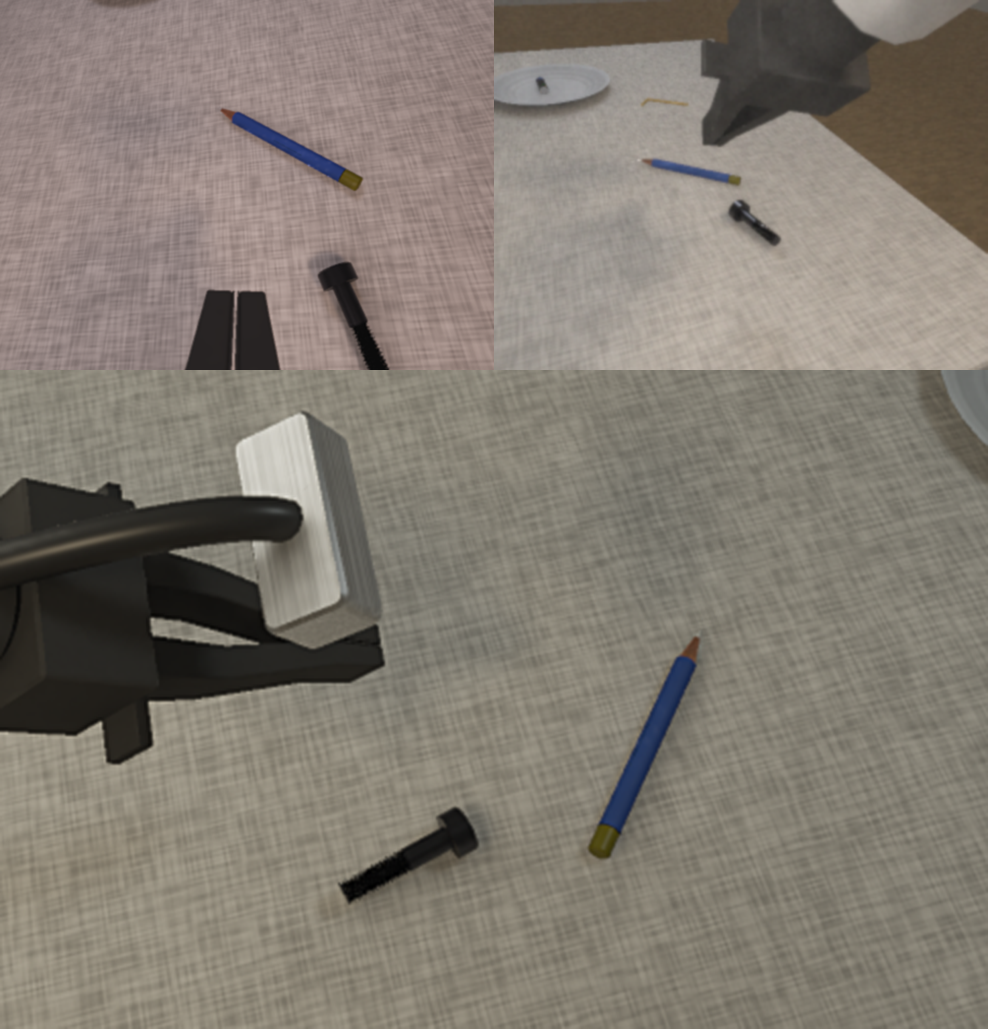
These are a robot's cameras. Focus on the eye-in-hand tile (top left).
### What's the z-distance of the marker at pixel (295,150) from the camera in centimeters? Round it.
25 cm.

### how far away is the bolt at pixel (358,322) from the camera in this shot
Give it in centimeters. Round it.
19 cm.

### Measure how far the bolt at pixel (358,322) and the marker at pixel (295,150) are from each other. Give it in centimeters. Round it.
12 cm.

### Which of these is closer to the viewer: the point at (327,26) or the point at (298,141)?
The point at (298,141).

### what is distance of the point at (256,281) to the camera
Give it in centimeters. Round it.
23 cm.

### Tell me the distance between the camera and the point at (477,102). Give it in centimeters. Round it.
24 cm.

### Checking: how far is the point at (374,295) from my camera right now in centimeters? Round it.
21 cm.

